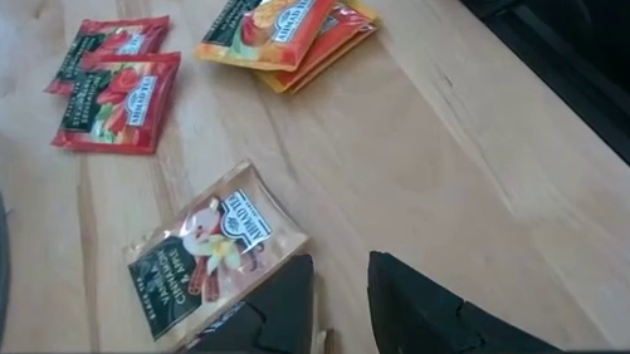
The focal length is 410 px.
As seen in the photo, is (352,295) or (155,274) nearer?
(352,295)

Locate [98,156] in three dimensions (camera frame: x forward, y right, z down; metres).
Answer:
(0.235, -0.128, -0.012)

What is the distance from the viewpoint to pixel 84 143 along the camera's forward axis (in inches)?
9.40

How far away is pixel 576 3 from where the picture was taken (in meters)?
0.172

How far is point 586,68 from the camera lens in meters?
0.176

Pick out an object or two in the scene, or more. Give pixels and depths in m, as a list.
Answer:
- green sachet (208,264): 0.172 m

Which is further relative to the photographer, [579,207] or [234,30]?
[234,30]

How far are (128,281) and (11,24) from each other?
29.5 cm

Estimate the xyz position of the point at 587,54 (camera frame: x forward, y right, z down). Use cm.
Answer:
(17.8, 11.6, -5.2)

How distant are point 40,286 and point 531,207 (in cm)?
23.1

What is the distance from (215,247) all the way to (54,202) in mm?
119

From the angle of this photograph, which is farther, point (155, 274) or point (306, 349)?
point (155, 274)

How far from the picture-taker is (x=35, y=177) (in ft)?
0.792

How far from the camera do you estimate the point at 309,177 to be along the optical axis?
188 millimetres

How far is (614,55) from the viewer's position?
17.3 centimetres

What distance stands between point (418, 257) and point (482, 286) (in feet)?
0.080

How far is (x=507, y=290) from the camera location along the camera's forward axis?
14.3 centimetres

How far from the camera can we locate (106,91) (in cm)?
24.8
